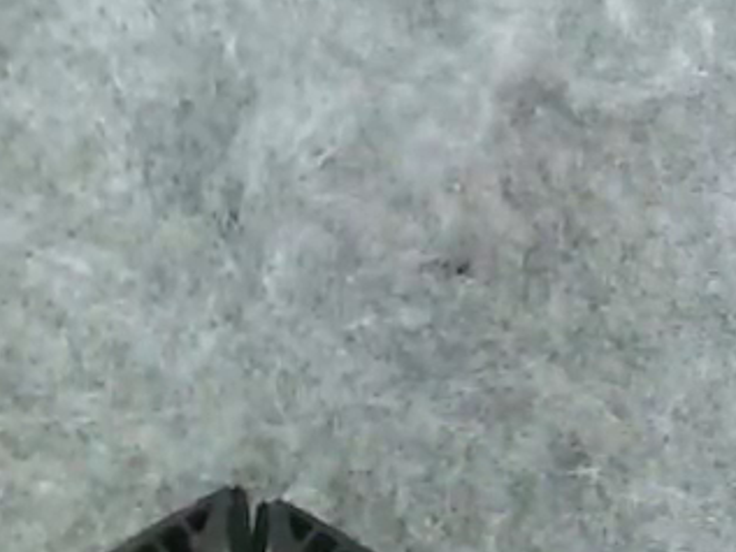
Question: Tell me the distance from the viewpoint to the surface at 576,506. (Unit: mm)
Answer: 155 millimetres

Question: Depth estimate for the surface at 549,119, please. (Unit: mm)
Answer: 165 millimetres

Question: For this image, determine the depth of the surface at 611,98. (Unit: mm)
Answer: 169 millimetres

Question: closer one? the surface at 272,420 / the surface at 713,96
Answer: the surface at 272,420

Question: Checking: how far is the surface at 217,193 from my camera right now? (Unit: mm)
Answer: 147 millimetres

Question: From this vantage point, how far off is the surface at 449,404? (Unit: mm)
Answer: 152 millimetres

